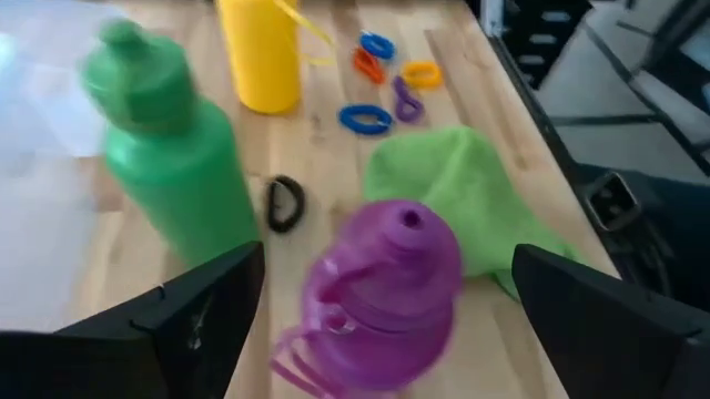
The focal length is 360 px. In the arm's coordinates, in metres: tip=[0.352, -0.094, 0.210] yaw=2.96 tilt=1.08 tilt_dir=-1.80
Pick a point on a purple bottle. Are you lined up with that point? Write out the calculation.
Purple bottle: at (387, 294)
Going straight down, the gripper lands at: (389, 269)
Gap right in the picture ≈ 0.002 m
Gap up in the picture ≈ -0.003 m
Picture right, in the arm's axes = (cos(yaw), sin(yaw)) = (cos(2.96), sin(2.96)) = (-0.984, 0.181)
Picture up, in the arm's axes = (-sin(yaw), cos(yaw)) = (-0.181, -0.984)
Move = gap right × picture right + gap up × picture up = 0.002 × (-0.984, 0.181) + (-0.003) × (-0.181, -0.984) = (-0.001, 0.003) m
New position = tip + move = (0.352, -0.094) + (-0.001, 0.003) = (0.351, -0.091) m
Length of the move = √((-0.001)² + 0.003²) = 0.003 m
Lined up (within 0.02 m)? 0.003 < 0.02, so yes
